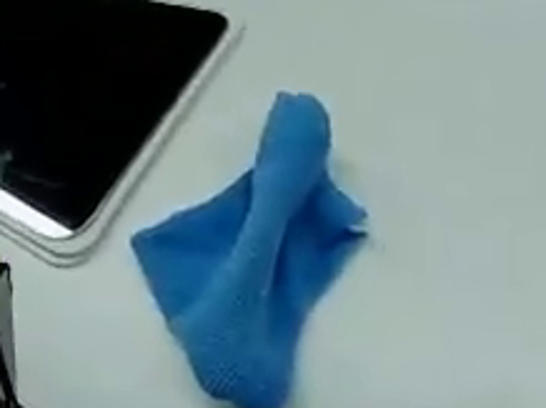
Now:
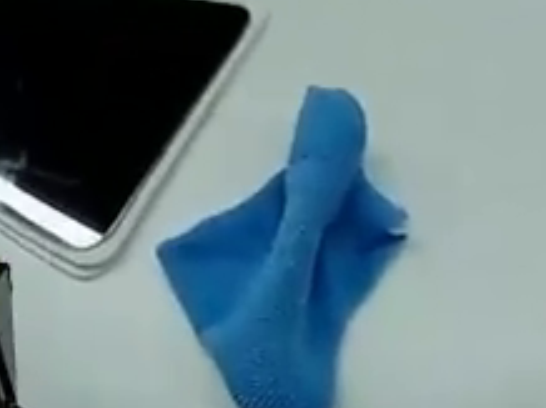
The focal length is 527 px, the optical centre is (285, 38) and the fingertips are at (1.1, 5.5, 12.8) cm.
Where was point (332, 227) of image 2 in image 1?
[295, 224]
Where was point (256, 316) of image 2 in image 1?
[220, 305]
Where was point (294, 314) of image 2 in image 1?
[255, 303]
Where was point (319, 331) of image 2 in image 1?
[280, 320]
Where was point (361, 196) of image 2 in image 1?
[324, 196]
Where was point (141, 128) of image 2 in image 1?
[120, 128]
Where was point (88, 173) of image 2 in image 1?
[70, 177]
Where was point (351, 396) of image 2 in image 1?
[310, 381]
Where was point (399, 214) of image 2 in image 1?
[359, 212]
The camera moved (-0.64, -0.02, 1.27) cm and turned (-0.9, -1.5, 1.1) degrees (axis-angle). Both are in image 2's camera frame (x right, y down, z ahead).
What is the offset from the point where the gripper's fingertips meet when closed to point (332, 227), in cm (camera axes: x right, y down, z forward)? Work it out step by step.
In image 1: (295, 224)
Lens distortion: too large to triangulate
Depth ≈ 17.8 cm
Right of the camera ≈ 1.7 cm
Down from the camera ≈ 6.7 cm
Offset = (right, down, depth) − fingertips = (1.7, 6.7, 17.8) − (1.1, 5.5, 12.8) = (0.6, 1.2, 5.0) cm
Is that point where the fingertips would close? no
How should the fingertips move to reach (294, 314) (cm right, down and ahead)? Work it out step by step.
In image 1: (255, 303)
Lens distortion: too large to triangulate
Depth ≈ 14.0 cm
Right of the camera ≈ 0.3 cm
Down from the camera ≈ 8.1 cm
Offset = (right, down, depth) − fingertips = (0.3, 8.1, 14.0) − (1.1, 5.5, 12.8) = (-0.8, 2.6, 1.2) cm
Is that point where the fingertips would close? no
